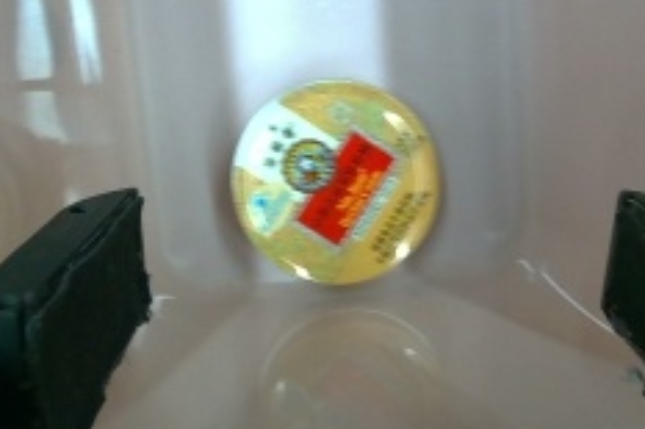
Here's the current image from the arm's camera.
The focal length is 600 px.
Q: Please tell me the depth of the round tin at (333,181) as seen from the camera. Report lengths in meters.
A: 0.203
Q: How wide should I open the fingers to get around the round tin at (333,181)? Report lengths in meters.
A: 0.069
